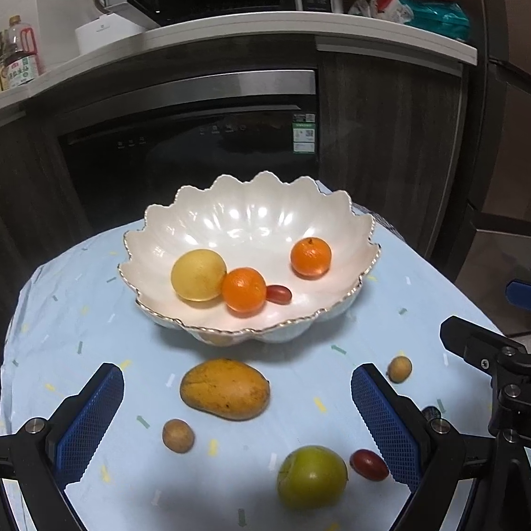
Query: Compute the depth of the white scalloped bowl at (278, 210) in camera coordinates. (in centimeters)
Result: Close to 39.9 cm.
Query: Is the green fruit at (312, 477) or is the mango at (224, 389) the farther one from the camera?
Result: Looks like the mango.
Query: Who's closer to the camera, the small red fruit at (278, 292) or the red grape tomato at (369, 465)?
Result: The red grape tomato, it seems.
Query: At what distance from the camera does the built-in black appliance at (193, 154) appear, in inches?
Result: It's roughly 21.9 in from the lens.
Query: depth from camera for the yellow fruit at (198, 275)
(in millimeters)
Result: About 282 mm.
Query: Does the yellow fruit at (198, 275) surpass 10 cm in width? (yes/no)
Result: no
